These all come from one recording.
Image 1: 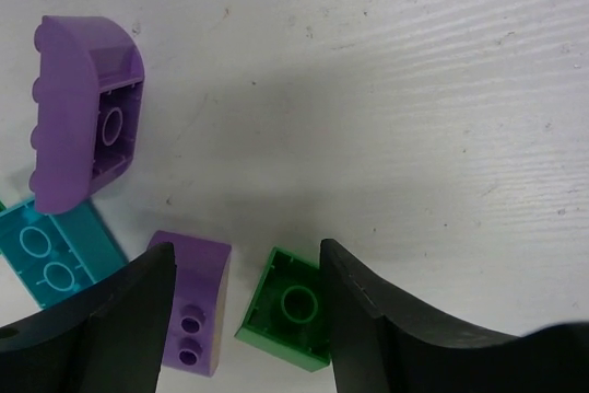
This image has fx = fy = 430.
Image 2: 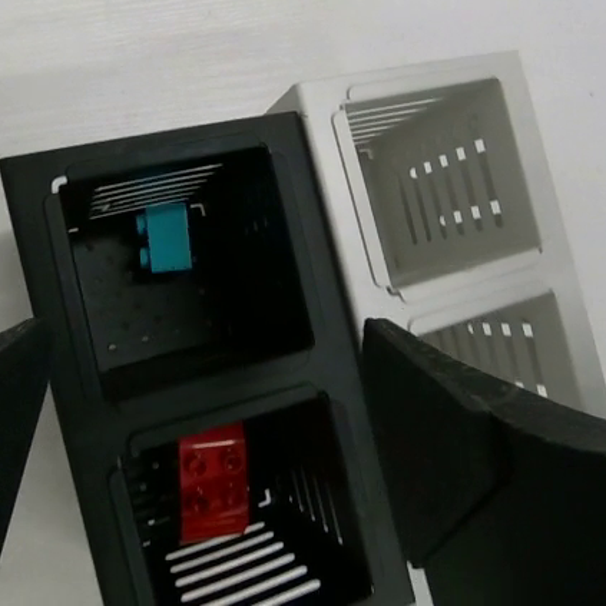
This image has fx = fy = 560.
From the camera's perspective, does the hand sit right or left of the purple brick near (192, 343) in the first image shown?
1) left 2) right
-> 2) right
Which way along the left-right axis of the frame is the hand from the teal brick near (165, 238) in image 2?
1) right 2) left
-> 1) right
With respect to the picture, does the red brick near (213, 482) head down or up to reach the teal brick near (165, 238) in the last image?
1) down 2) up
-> 2) up
